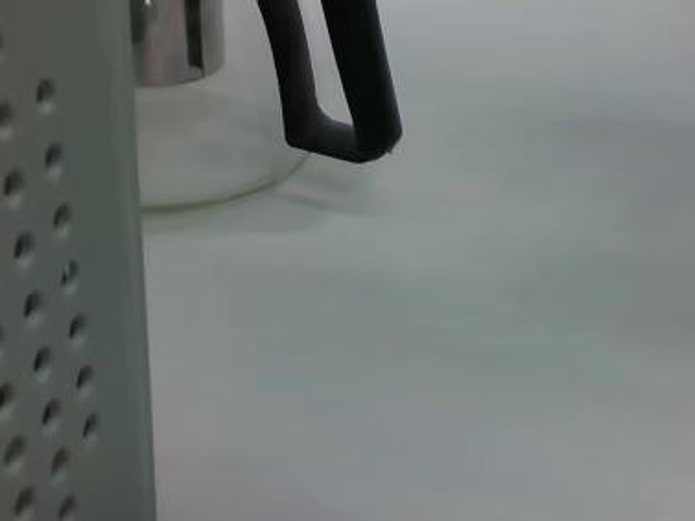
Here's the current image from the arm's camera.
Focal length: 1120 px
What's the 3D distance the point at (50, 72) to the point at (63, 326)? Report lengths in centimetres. 4.1 cm.
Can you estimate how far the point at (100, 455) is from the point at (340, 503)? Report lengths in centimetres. 8.3 cm.
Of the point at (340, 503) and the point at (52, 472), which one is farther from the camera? The point at (340, 503).
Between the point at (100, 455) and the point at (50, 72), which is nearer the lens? The point at (50, 72).
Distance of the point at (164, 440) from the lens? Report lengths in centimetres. 28.9 cm.
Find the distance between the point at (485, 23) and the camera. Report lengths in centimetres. 58.6 cm.
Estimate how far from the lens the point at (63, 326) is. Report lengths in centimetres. 18.0 cm.
